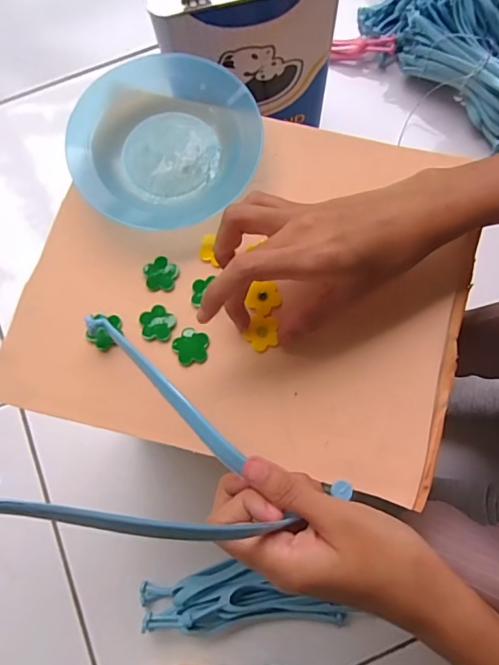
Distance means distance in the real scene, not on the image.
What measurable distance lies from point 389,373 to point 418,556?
0.111 m

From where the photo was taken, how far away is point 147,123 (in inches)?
13.18

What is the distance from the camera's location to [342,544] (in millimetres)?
217

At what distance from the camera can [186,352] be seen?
0.303 meters

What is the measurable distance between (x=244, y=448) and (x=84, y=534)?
0.350 meters

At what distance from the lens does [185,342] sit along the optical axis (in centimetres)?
30.3

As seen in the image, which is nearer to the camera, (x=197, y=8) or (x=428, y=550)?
(x=428, y=550)

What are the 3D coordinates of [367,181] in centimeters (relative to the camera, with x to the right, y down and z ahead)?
(8.5, -10.9, 32.9)

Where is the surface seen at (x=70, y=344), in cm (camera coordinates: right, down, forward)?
(-11.5, 0.7, 30.2)

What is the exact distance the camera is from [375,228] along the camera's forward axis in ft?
0.832

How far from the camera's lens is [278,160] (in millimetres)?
328

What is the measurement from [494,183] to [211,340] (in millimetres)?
193

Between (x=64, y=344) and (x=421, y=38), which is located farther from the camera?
(x=421, y=38)

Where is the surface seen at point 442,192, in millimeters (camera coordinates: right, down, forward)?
(110, -80, 260)

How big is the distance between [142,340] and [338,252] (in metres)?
0.140

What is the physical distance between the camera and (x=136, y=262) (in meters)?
0.315

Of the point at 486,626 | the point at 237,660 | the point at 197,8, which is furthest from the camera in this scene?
the point at 237,660

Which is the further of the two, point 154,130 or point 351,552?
point 154,130

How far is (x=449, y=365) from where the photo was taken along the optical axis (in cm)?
29.4

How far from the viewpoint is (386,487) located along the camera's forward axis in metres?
0.279

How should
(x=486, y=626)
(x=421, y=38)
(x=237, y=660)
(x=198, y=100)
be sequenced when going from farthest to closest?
(x=421, y=38), (x=237, y=660), (x=198, y=100), (x=486, y=626)

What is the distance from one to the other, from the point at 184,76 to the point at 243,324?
0.184 metres

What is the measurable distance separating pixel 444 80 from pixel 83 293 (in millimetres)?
523
